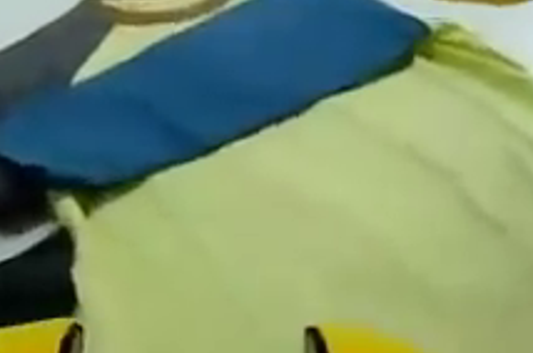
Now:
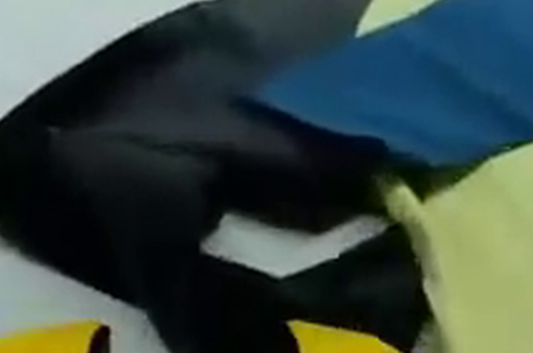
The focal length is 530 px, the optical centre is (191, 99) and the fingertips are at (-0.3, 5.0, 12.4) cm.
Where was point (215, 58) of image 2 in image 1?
out of view
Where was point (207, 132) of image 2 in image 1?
out of view
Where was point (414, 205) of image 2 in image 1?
[75, 212]
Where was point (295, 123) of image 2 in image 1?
out of view
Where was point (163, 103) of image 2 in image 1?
out of view
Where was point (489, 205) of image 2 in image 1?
[147, 209]
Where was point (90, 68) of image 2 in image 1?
out of view
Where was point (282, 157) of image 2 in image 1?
out of view
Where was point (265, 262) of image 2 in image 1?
out of view
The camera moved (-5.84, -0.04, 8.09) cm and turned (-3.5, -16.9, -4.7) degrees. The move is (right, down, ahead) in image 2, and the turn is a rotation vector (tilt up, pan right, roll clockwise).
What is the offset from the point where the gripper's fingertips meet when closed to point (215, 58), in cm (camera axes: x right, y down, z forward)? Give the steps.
Same point in image 1: out of view, so can't triangulate
Estimated depth ≈ 25.2 cm
Right of the camera = (x - centre x) * depth / focal length = (215 - 191) * 25.2 / 530 = 1.1 cm
Down from the camera = (y - centre y) * depth / focal length = (58 - 99) * 25.2 / 530 = -1.9 cm
Offset = (right, down, depth) - fingertips = (1.1, -1.9, 25.2) - (-0.3, 5.0, 12.4) = (1.4, -6.9, 12.8) cm
Would closing now pinch that exact spot? no
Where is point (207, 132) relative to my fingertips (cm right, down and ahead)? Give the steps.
Same point in image 1: out of view, so can't triangulate
Estimated depth ≈ 20.6 cm
Right of the camera = (x - centre x) * depth / focal length = (207 - 191) * 20.6 / 530 = 0.6 cm
Down from the camera = (y - centre y) * depth / focal length = (132 - 99) * 20.6 / 530 = 1.3 cm
Offset = (right, down, depth) - fingertips = (0.6, 1.3, 20.6) - (-0.3, 5.0, 12.4) = (0.9, -3.7, 8.2) cm
Would closing now pinch that exact spot? no
